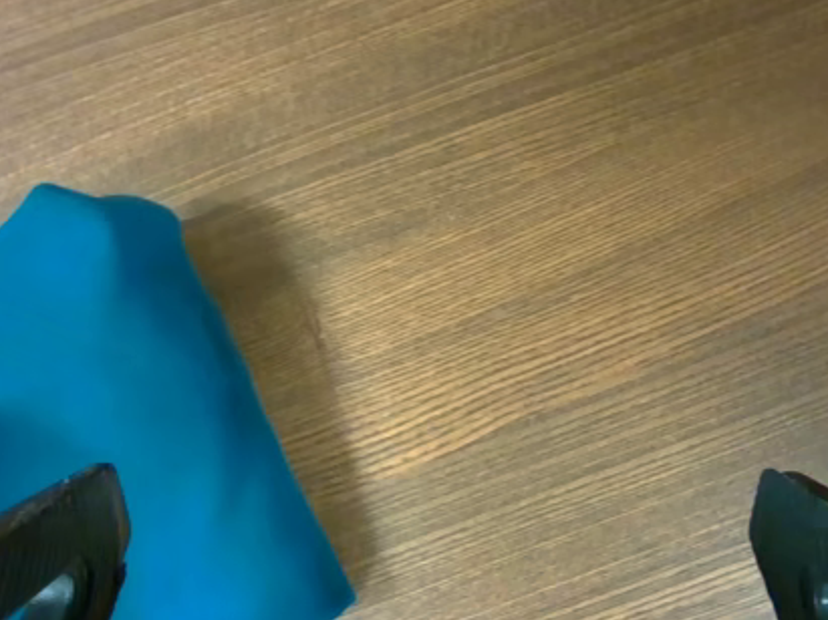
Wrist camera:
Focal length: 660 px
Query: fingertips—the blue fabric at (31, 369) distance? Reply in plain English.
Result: Approximately 0.247 m.
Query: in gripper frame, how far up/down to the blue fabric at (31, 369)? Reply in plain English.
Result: Go 0.082 m down.
